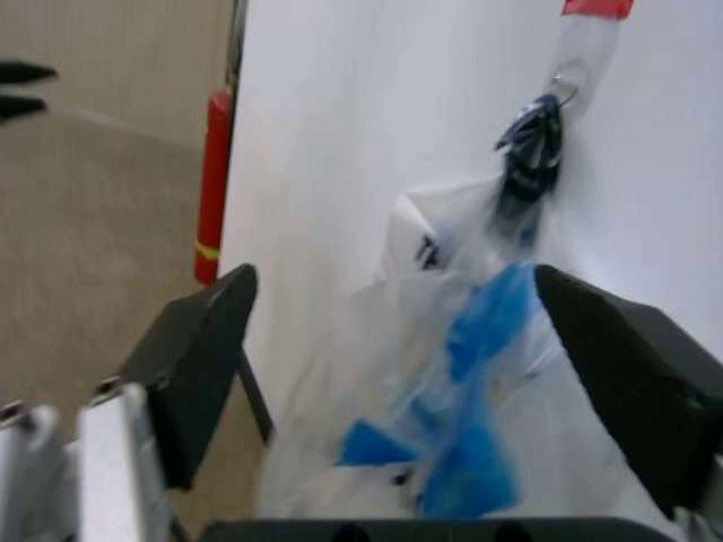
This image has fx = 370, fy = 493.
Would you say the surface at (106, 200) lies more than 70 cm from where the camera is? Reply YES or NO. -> YES
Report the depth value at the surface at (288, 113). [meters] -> Approx. 0.696 m
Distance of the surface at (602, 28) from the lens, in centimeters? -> Approx. 27.4 cm
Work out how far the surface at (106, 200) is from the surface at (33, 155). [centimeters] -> Approx. 34.8 cm
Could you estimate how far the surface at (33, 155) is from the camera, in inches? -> Approx. 53.1 in
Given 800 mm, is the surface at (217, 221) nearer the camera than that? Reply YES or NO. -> NO
